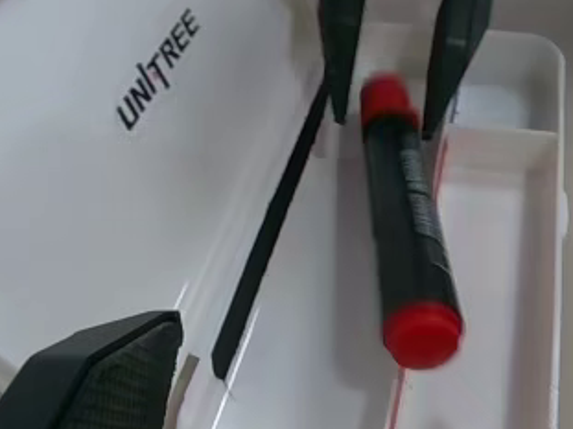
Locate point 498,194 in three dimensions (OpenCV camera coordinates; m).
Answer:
(0.067, -0.007, 0.226)

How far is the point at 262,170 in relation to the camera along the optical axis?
0.772 ft

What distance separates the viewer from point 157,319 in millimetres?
102

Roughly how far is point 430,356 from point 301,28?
0.479 ft

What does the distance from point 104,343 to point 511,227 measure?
0.158 m

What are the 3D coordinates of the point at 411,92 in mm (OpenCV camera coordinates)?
(46, -44, 267)

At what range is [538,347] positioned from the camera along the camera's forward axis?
7.18 inches

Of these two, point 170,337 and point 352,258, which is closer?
point 170,337

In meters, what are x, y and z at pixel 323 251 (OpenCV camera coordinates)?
(0.011, 0.011, 0.221)

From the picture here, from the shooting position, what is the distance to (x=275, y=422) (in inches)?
7.17

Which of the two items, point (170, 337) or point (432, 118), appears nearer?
point (170, 337)

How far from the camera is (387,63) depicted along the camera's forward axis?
27.5cm

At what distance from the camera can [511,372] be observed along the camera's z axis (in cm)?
18.1

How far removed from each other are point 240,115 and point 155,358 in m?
0.143

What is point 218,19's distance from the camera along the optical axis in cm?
23.2

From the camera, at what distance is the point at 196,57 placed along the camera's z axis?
218mm

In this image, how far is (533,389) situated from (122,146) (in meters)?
0.119

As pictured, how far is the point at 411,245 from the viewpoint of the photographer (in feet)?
0.614

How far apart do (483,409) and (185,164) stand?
0.103 meters

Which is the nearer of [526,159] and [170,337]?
[170,337]
